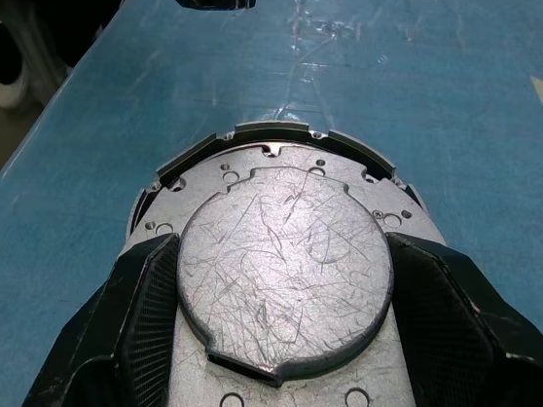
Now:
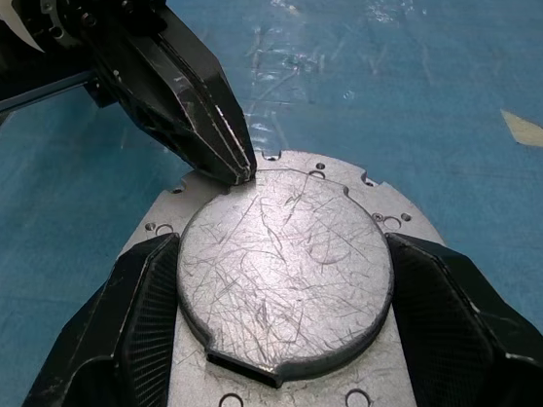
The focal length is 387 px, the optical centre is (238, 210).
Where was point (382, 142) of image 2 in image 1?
[413, 102]
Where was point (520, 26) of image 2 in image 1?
out of view
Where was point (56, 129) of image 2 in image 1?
[116, 83]
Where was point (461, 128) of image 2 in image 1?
[490, 91]
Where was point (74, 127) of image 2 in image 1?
[132, 81]
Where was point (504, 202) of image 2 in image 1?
[526, 156]
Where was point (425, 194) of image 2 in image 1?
[451, 147]
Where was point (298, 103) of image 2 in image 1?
[335, 66]
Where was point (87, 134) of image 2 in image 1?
[143, 87]
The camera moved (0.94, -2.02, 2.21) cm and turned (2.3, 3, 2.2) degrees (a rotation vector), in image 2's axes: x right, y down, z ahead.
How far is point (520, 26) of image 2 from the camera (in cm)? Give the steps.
Same point in image 1: out of view, so can't triangulate
Depth by eye ≈ 28.7 cm
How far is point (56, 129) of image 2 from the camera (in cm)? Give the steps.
Same point in image 1: (116, 83)
Lens distortion: small
Corrected for the turn = (116, 83) rotated by (-2.3, -3, -2.2) degrees = (90, 103)
Disparity in x = 90 - 56 = 34 px
Pixels from centre = 90 - 238 = -148 px
Depth = (focal length · move right - pixels from centre · move ahead) / disparity = (387 · 0.94 - (-148) · 2.21) / 34 = (363.78 - (-327.08)) / 34 = 690.86 / 34 = 20.3 cm
